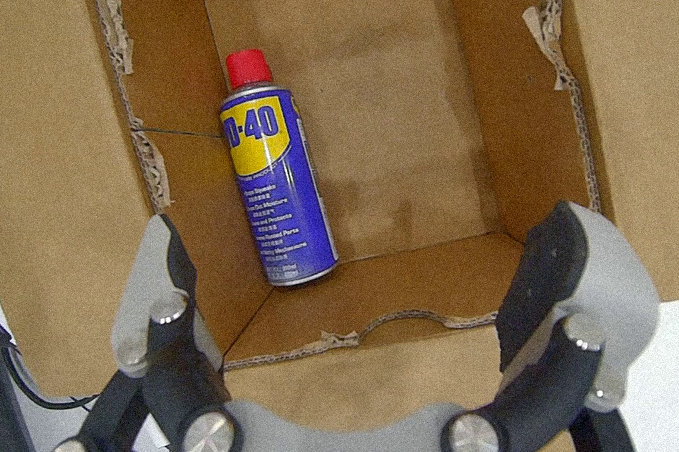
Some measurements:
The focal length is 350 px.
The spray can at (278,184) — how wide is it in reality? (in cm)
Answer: 6.2 centimetres
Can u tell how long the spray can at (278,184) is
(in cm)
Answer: 19.3 centimetres
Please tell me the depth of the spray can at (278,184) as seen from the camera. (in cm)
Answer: 27.4 centimetres
